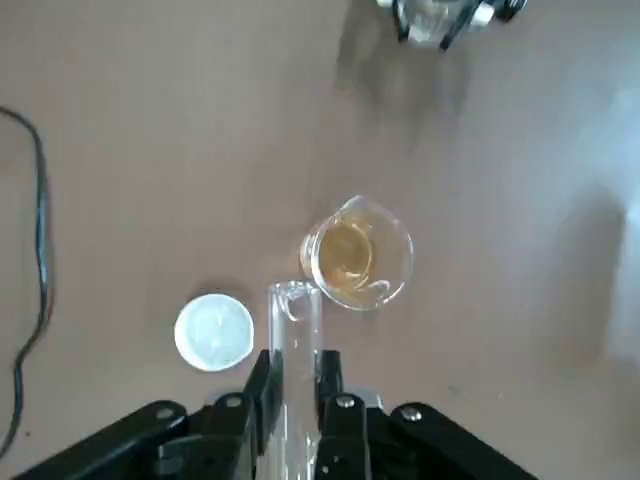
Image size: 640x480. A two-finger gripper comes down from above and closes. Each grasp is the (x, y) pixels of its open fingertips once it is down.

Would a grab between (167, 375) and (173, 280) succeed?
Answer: No

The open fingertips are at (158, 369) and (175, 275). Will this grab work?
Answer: No

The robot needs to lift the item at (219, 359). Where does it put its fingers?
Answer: [[168, 315], [264, 339]]

